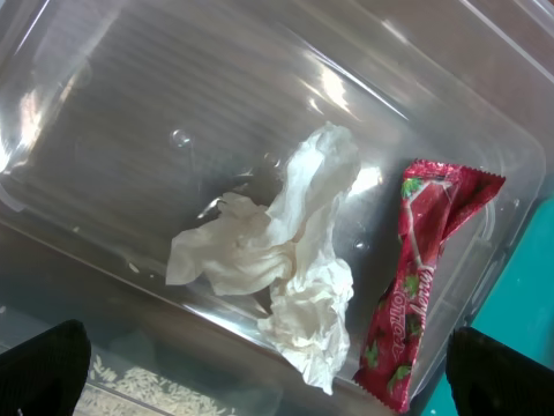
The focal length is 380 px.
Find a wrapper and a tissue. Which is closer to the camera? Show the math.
Wrapper: at (420, 277), depth ≈ 19.5 cm
Tissue: at (286, 260), depth ≈ 16.7 cm
Depths: 16.7 < 19.5
Closer to the camera: tissue
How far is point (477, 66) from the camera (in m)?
0.235
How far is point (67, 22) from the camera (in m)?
0.185
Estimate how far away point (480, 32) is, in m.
0.233
